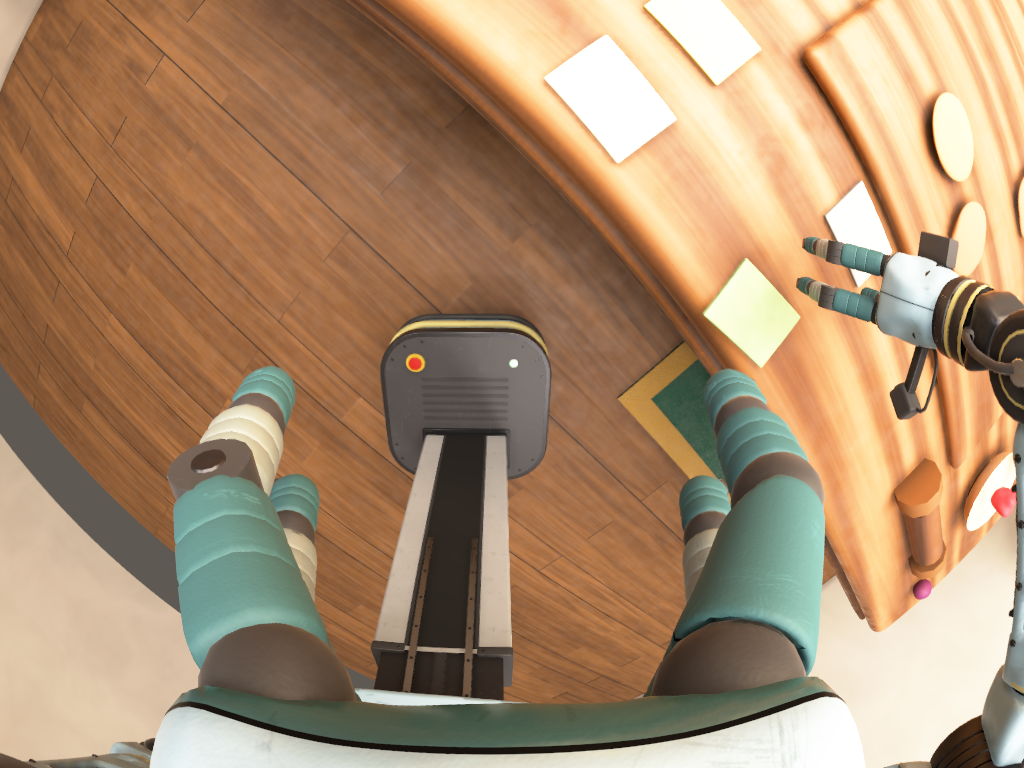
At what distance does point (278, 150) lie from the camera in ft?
3.48

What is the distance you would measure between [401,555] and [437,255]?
0.82m

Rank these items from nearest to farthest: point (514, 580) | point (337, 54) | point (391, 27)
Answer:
point (391, 27), point (337, 54), point (514, 580)

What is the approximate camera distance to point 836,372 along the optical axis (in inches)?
16.48

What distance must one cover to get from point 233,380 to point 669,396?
4.916ft

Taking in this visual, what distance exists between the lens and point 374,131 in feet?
3.48

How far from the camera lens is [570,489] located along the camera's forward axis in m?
1.56

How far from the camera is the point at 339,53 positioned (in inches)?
37.54

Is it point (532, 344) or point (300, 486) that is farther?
point (532, 344)

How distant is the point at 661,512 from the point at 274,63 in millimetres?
2052

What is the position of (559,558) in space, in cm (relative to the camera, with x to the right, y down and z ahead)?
(19.3, 70.8, 170.7)

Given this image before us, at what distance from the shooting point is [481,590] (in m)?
0.69

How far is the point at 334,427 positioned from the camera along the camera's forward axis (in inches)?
56.55

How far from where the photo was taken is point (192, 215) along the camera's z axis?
3.656ft

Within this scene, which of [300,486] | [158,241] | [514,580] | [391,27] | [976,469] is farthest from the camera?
[514,580]

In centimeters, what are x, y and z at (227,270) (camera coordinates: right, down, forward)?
(-91.4, -36.5, 119.9)

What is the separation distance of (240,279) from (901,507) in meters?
1.73

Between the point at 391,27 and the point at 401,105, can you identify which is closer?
the point at 391,27

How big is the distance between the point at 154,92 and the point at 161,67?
91mm

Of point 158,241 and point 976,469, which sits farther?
point 158,241

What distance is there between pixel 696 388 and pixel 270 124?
62.31 inches

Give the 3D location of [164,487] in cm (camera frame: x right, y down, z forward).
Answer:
(-157.8, 47.0, 155.6)

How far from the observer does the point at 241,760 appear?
22mm
